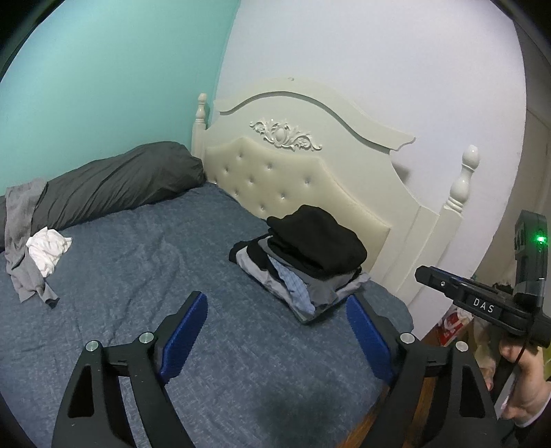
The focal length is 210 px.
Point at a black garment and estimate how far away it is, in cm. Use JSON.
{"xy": [309, 238], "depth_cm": 49.3}
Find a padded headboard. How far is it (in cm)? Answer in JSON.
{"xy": [282, 145], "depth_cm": 79.9}
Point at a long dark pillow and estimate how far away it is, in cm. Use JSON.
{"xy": [152, 173], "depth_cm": 87.1}
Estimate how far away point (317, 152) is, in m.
0.711
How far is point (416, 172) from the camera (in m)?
0.576
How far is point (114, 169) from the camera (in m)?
0.769
